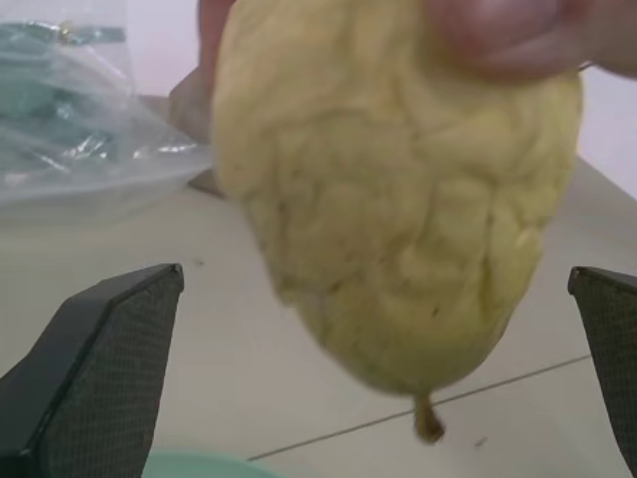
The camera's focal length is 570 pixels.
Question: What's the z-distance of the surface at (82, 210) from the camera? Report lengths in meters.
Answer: Looks like 0.397 meters.

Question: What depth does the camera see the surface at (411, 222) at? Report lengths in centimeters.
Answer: 7.4 centimeters or so.

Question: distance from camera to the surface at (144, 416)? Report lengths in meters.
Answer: 0.084 meters.

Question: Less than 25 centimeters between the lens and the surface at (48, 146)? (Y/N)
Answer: N

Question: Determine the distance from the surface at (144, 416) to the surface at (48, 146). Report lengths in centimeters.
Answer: 35.8 centimeters

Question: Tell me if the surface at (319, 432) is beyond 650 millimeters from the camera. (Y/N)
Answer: N

